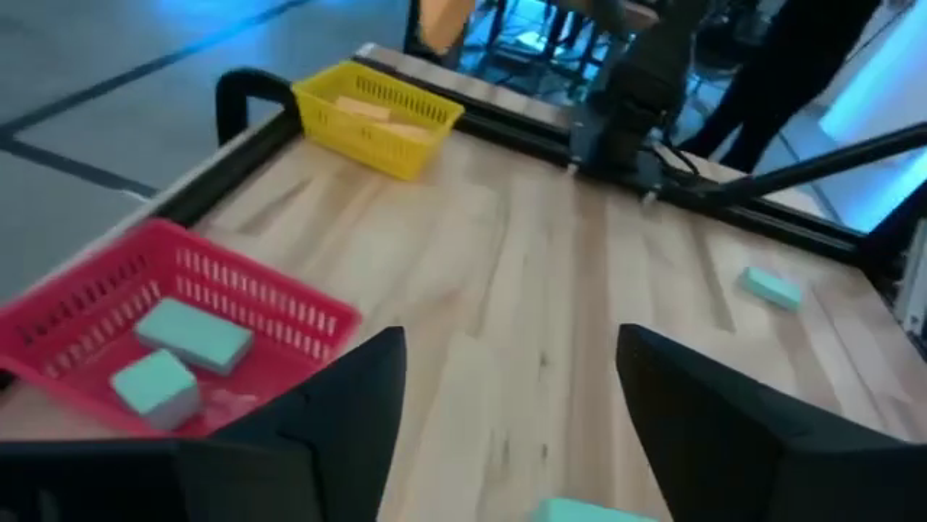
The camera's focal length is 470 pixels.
(1) Suppose a fan blew on the blue block at pixel column 764, row 284 from the side that faces the centre of the picture. Which way would it get pushed, left or right?
(A) left (B) right
Solution: (B)
(2) Where, right or left, would the blue block at pixel column 764, row 284 be in a top-bottom flipped copy of the picture?
(A) left (B) right
Solution: (B)
